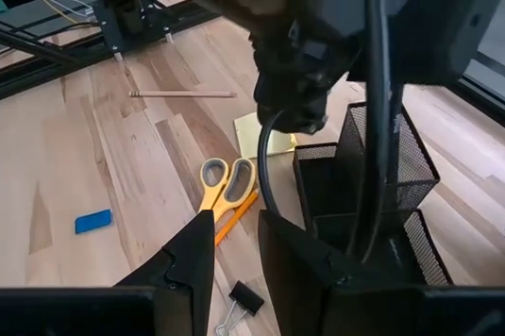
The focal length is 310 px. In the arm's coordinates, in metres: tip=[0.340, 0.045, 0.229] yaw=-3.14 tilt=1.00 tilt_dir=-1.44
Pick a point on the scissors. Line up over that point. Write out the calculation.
Scissors: at (219, 200)
Spot straight below the gripper: (269, 327)
Offset right in the image ≈ -0.045 m
Offset up in the image ≈ 0.140 m
Image right, in the arm's axes = (cos(yaw), sin(yaw)) = (cos(-3.14), sin(-3.14)) = (-1.000, -0.002)
Image up, in the arm's axes = (-sin(yaw), cos(yaw)) = (0.002, -1.000)
Move = offset right · image right + offset up · image up = -0.045 · (-1.000, -0.002) + 0.140 · (0.002, -1.000) = (0.045, -0.140) m
Goal = tip + move = (0.340, 0.045) + (0.045, -0.140) = (0.385, -0.095) m
Distance to move = √(0.045² + (-0.140)²) = 0.147 m
Lined up before moving (within 0.02 m)? 0.147 ≥ 0.02, so no
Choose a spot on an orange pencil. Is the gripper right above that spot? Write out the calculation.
Orange pencil: at (240, 211)
Spot straight below the gripper: (269, 327)
Offset right in the image ≈ -0.021 m
Offset up in the image ≈ 0.125 m
Image right, in the arm's axes = (cos(yaw), sin(yaw)) = (cos(-3.14), sin(-3.14)) = (-1.000, -0.002)
Image up, in the arm's axes = (-sin(yaw), cos(yaw)) = (0.002, -1.000)
Move = offset right · image right + offset up · image up = -0.021 · (-1.000, -0.002) + 0.125 · (0.002, -1.000) = (0.021, -0.125) m
Goal = tip + move = (0.340, 0.045) + (0.021, -0.125) = (0.361, -0.080) m
Distance to move = √(0.021² + (-0.125)²) = 0.127 m
Lined up (within 0.02 m)? 0.127 ≥ 0.02, so no
